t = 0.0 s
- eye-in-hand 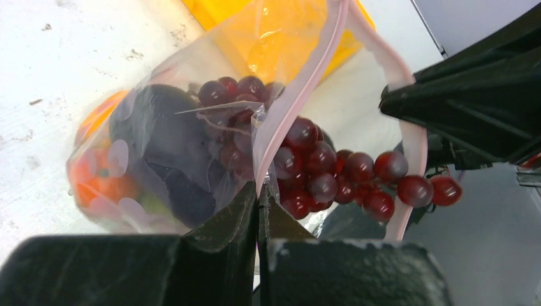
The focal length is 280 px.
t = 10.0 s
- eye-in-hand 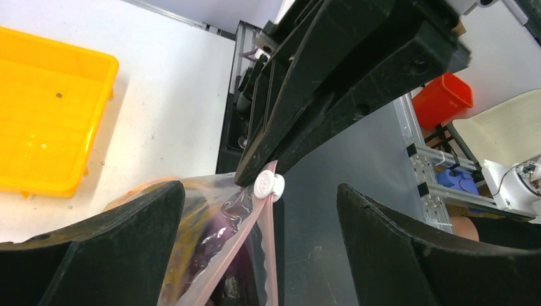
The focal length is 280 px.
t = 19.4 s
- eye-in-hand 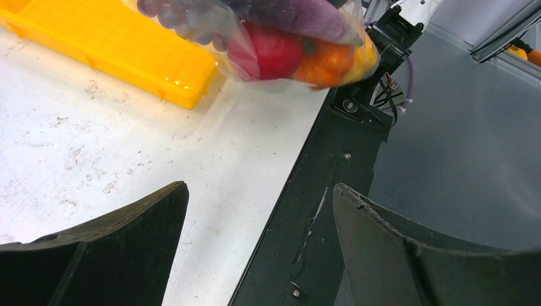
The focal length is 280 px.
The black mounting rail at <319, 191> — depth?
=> 452mm.
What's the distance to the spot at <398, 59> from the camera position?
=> 433mm.
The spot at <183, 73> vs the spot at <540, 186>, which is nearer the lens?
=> The spot at <183, 73>.
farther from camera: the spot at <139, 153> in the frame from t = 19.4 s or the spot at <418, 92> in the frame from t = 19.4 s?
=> The spot at <418, 92> in the frame from t = 19.4 s.
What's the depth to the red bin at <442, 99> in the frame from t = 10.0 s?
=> 2132mm.
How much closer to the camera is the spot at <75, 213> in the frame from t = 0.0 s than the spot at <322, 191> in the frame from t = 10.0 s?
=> 264mm.
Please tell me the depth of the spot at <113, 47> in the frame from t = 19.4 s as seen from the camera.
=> 478mm.
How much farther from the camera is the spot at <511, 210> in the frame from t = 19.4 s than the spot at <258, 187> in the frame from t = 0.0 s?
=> 394mm.
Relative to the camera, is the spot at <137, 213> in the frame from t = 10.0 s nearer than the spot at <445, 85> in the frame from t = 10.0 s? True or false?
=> True.
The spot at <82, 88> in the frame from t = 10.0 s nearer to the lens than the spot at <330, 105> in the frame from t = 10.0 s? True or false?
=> False.
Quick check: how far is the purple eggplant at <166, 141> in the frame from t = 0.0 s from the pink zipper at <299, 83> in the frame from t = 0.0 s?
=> 97mm.
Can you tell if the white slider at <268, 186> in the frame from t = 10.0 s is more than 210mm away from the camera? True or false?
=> False.
